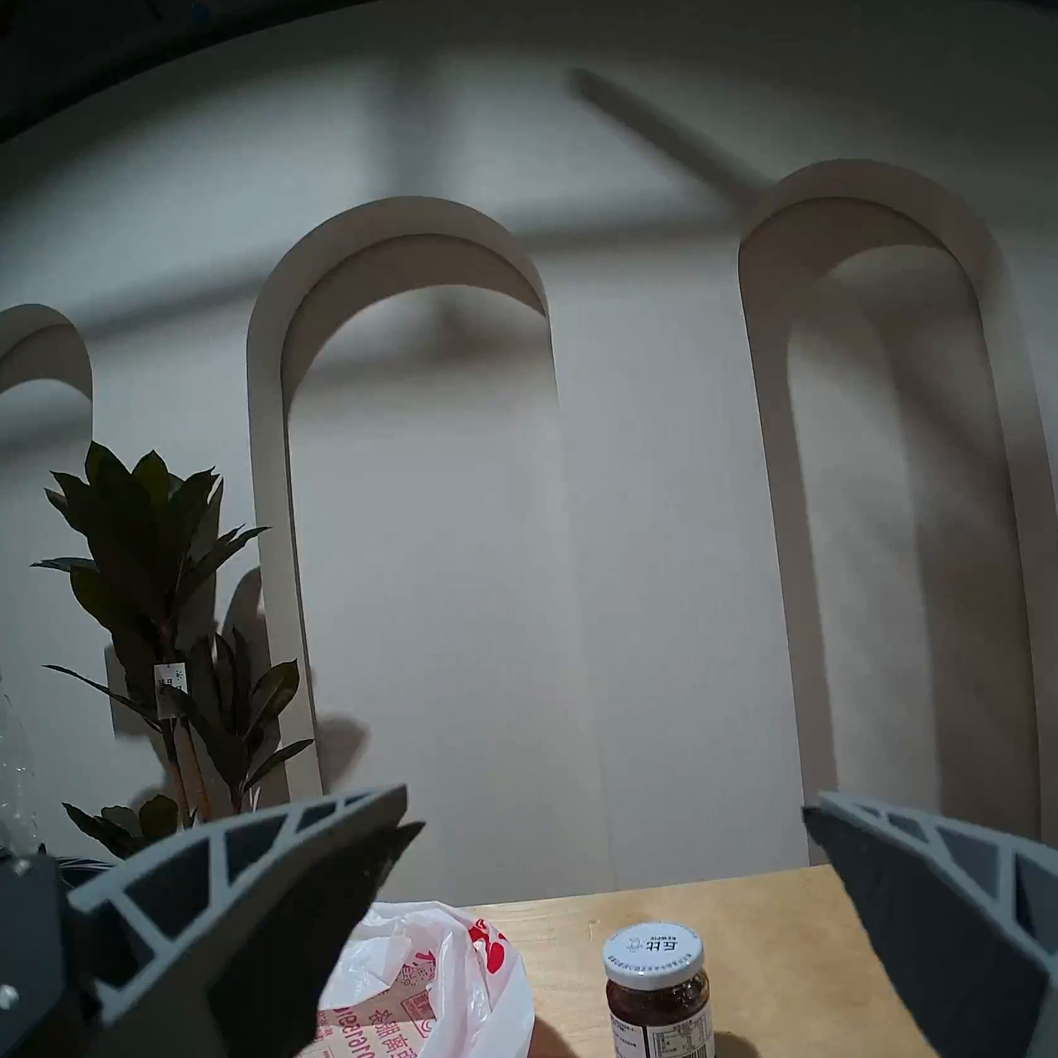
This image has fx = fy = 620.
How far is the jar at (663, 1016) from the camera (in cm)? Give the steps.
Physical size ≈ 5.5 cm
Endpoints: (610, 1024), (711, 1010)
Apparent size = √((711 - 610)² + (1024 - 1010)²) = 102 px
Distance = focal length · physical size / apparent size = 620 · 5.5 / 102 = 33.4 cm
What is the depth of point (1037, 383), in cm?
153.1
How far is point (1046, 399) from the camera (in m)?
1.530
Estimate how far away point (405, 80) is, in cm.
151.8
